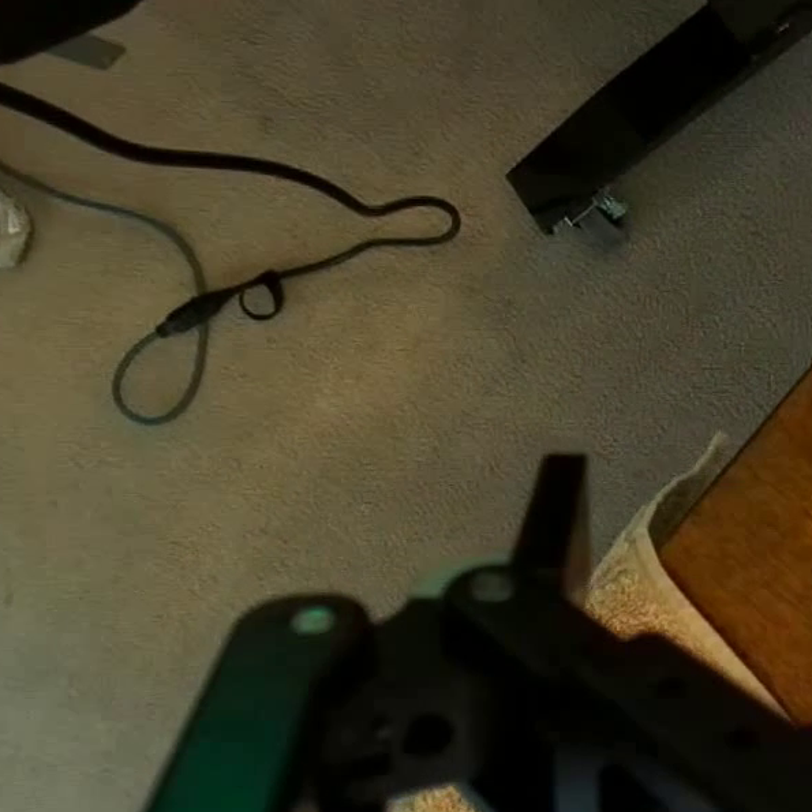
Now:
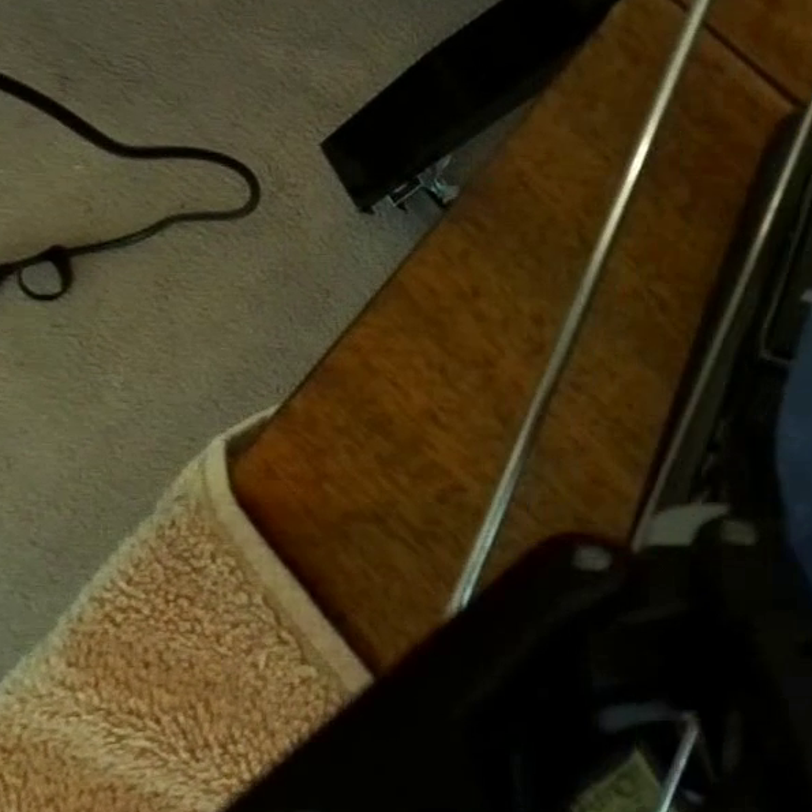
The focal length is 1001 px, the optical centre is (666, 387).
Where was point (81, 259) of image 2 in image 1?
[290, 281]
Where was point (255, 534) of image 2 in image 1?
[682, 596]
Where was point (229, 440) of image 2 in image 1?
[649, 525]
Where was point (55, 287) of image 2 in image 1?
[270, 307]
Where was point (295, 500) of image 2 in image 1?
[707, 572]
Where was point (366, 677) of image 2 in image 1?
[769, 697]
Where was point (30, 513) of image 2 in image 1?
[259, 507]
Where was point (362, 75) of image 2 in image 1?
[530, 102]
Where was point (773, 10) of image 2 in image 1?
out of view
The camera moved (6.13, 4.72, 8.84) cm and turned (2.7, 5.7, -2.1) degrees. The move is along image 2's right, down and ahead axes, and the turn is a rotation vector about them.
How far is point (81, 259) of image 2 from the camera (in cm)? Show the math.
In image 1: (290, 281)
Lens distortion: small
Without the rotation = (290, 281) rotated by (-2.7, -5.7, 2.1) degrees = (177, 309)
Disparity in x = 177 − 81 = 96 px
Pixels from centre = 177 − 666 = -489 px
Depth = (focal length × move right − pixels from centre × move ahead) / disparity = (1001 × 6.13 − (-489) × 8.84) / 96 = (6136.13 − (-4322.76)) / 96 = 10458.89 / 96 = 108.9 cm
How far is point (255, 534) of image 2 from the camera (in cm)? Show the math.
In image 1: (682, 596)
Lens distortion: small
Without the rotation = (682, 596) rotated by (-2.7, -5.7, 2.1) degrees = (573, 645)
Disparity in x = 573 − 255 = 318 px
Pixels from centre = 573 − 666 = -93 px
Depth = (focal length × move right − pixels from centre × move ahead) / disparity = (1001 × 6.13 − (-93) × 8.84) / 318 = (6136.13 − (-822.12)) / 318 = 6958.25 / 318 = 21.9 cm
